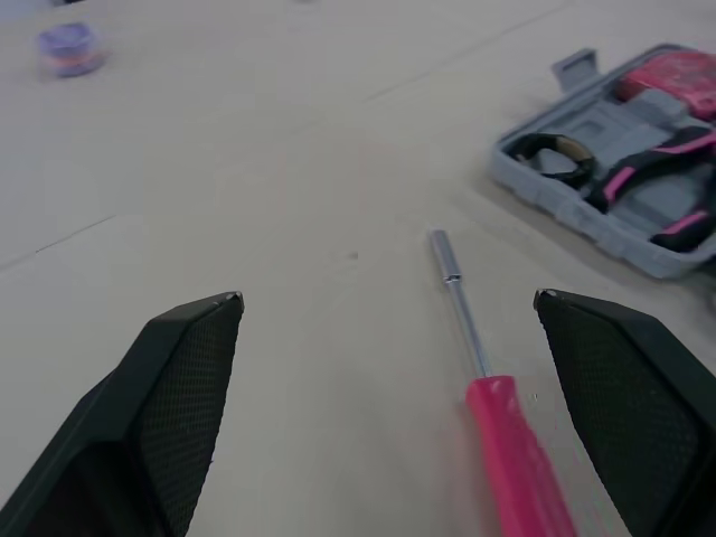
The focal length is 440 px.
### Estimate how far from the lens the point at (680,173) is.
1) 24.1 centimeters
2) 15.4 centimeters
1) 24.1 centimeters

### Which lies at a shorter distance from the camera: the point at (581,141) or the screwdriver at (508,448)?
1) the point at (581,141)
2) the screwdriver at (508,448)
2) the screwdriver at (508,448)

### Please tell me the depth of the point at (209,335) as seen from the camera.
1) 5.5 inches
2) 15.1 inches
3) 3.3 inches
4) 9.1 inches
3) 3.3 inches

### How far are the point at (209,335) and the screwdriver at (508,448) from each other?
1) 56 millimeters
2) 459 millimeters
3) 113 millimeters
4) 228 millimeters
3) 113 millimeters

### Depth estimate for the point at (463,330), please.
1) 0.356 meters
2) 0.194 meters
2) 0.194 meters

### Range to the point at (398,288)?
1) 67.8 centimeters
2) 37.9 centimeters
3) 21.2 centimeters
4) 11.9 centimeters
3) 21.2 centimeters

